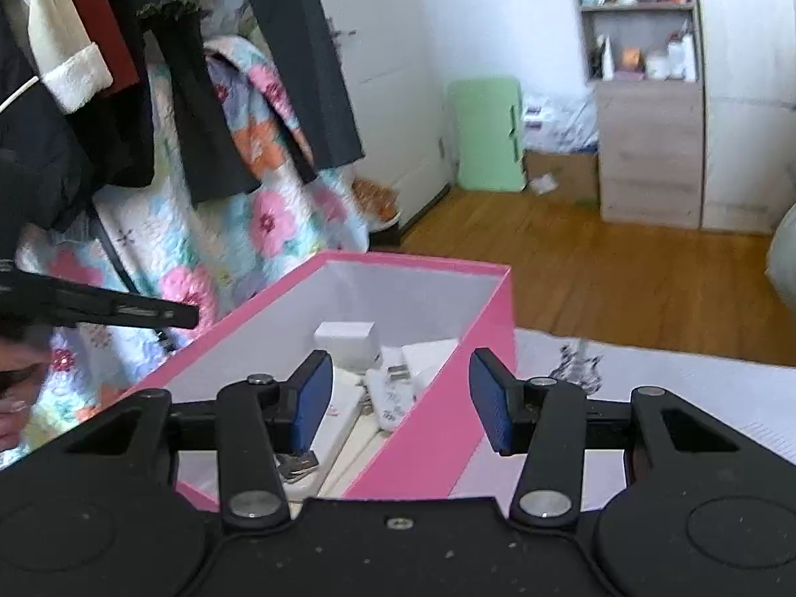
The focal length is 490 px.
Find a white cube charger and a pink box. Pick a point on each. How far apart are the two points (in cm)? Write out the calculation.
White cube charger: at (346, 342), depth ≈ 46.2 cm
Pink box: at (445, 428), depth ≈ 30.6 cm
Gap in the image plane ≈ 8.5 cm
Depth gap = 46.2 - 30.6 = 15.6 cm
Total distance = √(gap in the image plane² + depth gap²) = √(8.5² + 15.6²) = 17.8 cm
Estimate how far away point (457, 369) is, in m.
0.314
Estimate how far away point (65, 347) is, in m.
0.746
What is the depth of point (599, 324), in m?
1.456
